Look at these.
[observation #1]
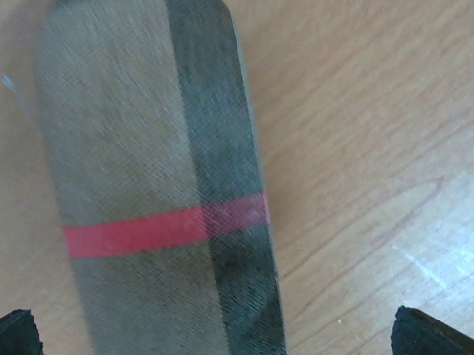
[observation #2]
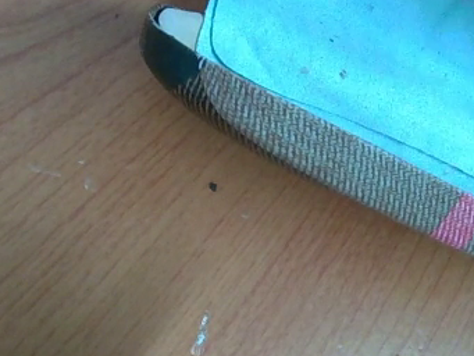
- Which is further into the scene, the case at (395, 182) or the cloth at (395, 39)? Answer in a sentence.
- Of the case at (395, 182) and the cloth at (395, 39), the one with the larger depth is the cloth.
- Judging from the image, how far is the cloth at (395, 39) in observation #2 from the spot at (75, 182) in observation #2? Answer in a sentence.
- Measured point to point, the cloth at (395, 39) in observation #2 and the spot at (75, 182) in observation #2 are 9.7 cm apart.
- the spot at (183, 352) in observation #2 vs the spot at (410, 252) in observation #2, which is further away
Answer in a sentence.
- Seen from the camera, of the spot at (183, 352) in observation #2 and the spot at (410, 252) in observation #2 the further one is the spot at (410, 252) in observation #2.
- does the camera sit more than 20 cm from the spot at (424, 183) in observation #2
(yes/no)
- No
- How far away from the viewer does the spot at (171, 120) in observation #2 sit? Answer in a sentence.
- The z-distance from the camera to the spot at (171, 120) in observation #2 is 14.3 cm.
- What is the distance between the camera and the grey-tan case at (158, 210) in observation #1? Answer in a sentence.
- From the look of it, the grey-tan case at (158, 210) in observation #1 is 12.2 cm from the camera.
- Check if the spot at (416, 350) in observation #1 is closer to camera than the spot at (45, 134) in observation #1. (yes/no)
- Yes
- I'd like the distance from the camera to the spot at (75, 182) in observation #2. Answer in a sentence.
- Looking through the camera, the spot at (75, 182) in observation #2 is about 12.9 cm away.
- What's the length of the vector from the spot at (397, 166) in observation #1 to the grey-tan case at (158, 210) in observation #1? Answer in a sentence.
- The Euclidean distance from the spot at (397, 166) in observation #1 to the grey-tan case at (158, 210) in observation #1 measures 8.3 cm.
